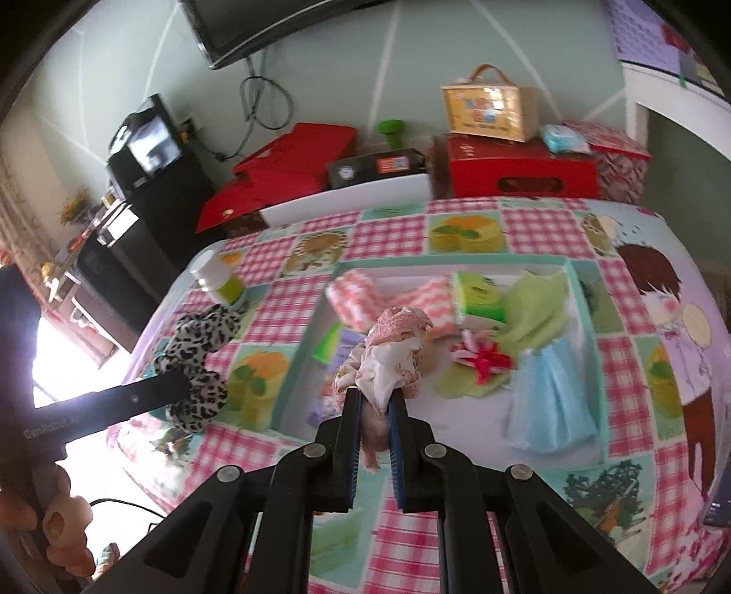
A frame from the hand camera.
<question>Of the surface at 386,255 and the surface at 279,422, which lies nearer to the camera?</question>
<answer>the surface at 279,422</answer>
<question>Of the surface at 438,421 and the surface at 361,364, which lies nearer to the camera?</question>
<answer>the surface at 361,364</answer>
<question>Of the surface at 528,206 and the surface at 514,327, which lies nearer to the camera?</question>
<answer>the surface at 514,327</answer>
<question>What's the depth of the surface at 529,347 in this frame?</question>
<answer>about 22.7 centimeters</answer>
